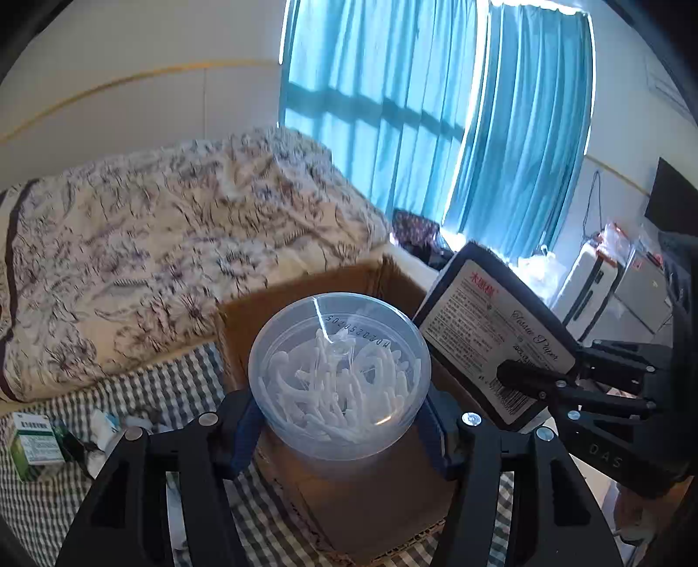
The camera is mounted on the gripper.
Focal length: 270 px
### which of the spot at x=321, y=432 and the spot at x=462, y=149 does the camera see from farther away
It would be the spot at x=462, y=149.

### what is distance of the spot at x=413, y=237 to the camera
6.2 feet from the camera.

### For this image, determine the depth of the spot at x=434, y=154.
About 5.5 feet.

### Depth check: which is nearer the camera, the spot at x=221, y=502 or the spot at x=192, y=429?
Going with the spot at x=221, y=502.

